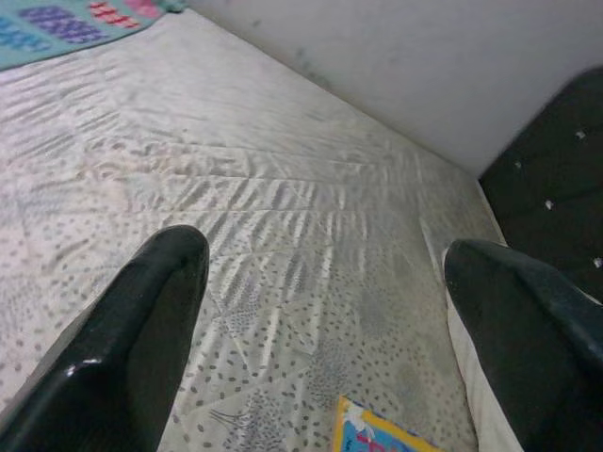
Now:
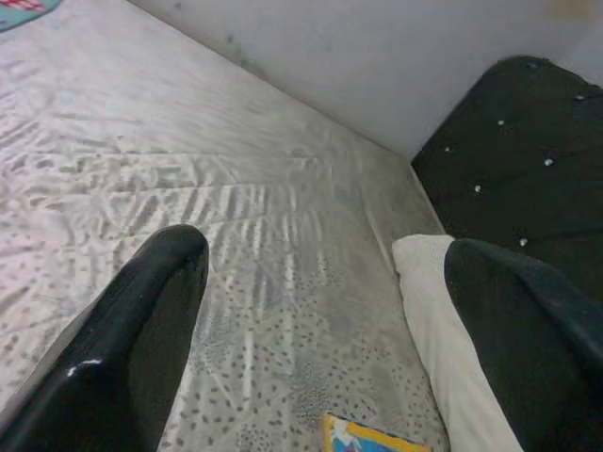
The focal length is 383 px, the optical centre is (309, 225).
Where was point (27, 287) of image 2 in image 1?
[88, 240]
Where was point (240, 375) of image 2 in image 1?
[261, 345]
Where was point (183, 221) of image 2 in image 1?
[229, 205]
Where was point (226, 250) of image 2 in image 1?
[266, 234]
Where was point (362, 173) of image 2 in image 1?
[420, 183]
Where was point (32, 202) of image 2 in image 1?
[103, 175]
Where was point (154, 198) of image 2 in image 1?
[206, 182]
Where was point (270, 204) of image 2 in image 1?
[318, 201]
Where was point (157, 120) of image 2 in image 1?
[221, 119]
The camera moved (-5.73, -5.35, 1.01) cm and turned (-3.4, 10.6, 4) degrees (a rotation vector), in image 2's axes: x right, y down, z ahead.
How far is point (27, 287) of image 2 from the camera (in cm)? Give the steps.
Same point in image 1: (88, 240)
Lens distortion: small
Corrected for the turn = (88, 240) rotated by (3.4, -10.6, -4) degrees = (-17, 238)
Disparity in y = 238 - 287 = -49 px
Pixels from centre = 238 - 225 = 13 px
Depth = (focal length · move down - pixels from centre · move ahead) / disparity = (383 · (-5.35) - 13 · 1.01) / (-49) = (-2049.05 - 13.13) / (-49) = -2062.18 / (-49) = 42.1 cm
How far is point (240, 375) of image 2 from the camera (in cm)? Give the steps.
Same point in image 1: (261, 345)
Lens distortion: small
Corrected for the turn = (261, 345) rotated by (3.4, -10.6, -4) degrees = (196, 330)
Disparity in y = 330 - 375 = -45 px
Pixels from centre = 330 - 225 = 105 px
Depth = (focal length · move down - pixels from centre · move ahead) / disparity = (383 · (-5.35) - 105 · 1.01) / (-45) = (-2049.05 - 106.05) / (-45) = -2155.1 / (-45) = 47.9 cm
